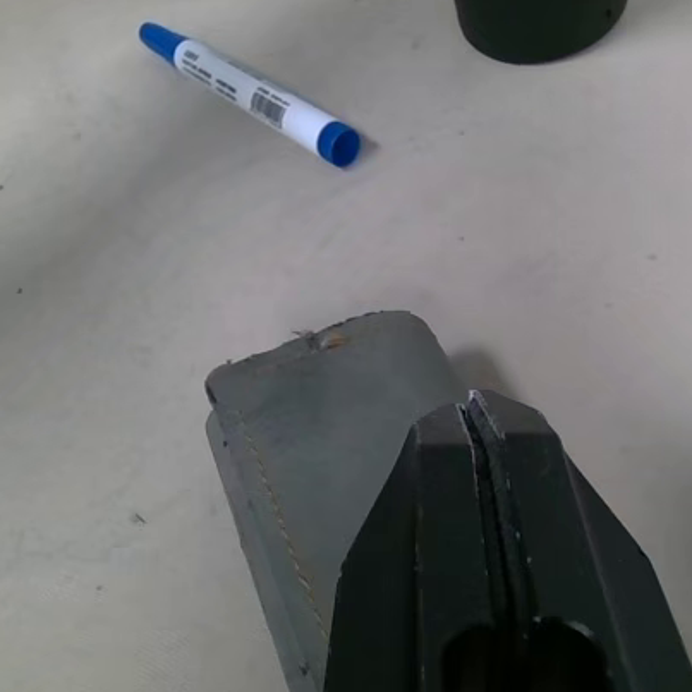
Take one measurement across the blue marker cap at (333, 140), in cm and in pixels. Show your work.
Actual size: about 1.4 cm
Edges: (319, 132), (356, 155)
Apparent size = sqrt((356 - 319)^2 + (155 - 132)^2) = 44 px
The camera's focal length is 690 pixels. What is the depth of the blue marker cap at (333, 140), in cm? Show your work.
Depth = focal length * actual size / apparent size = 690 * 1.4 / 44 = 22.0 cm
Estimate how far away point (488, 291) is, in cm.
19.2
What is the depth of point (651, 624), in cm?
6.1
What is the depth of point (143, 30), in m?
0.276
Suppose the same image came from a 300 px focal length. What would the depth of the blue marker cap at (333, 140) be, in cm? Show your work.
Depth = focal length * actual size / apparent size = 300 * 1.4 / 44 = 9.5 cm
